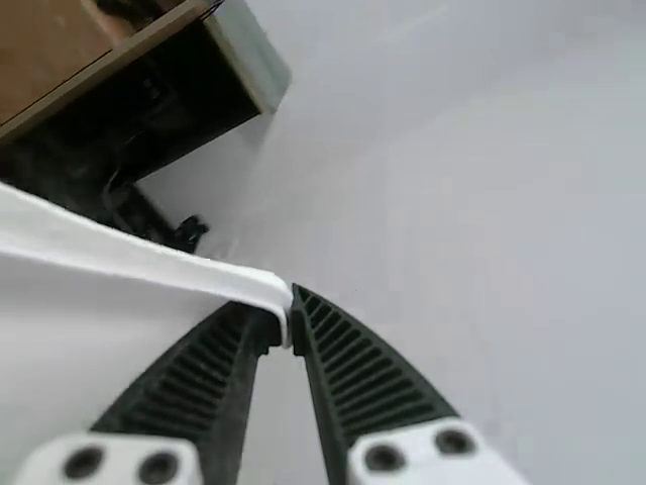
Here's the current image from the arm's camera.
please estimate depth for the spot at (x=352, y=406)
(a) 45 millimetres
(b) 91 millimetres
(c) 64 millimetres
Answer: b
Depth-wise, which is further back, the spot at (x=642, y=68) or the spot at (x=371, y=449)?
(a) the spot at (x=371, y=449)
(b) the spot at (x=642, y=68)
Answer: b
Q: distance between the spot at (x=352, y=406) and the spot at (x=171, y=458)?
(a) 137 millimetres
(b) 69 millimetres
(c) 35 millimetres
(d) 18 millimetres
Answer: c
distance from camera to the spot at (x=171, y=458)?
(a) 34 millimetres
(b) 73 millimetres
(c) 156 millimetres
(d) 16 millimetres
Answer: b
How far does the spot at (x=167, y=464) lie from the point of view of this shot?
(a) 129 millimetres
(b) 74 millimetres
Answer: b
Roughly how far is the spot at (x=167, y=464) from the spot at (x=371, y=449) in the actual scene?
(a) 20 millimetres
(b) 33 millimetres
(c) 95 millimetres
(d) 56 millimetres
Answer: b
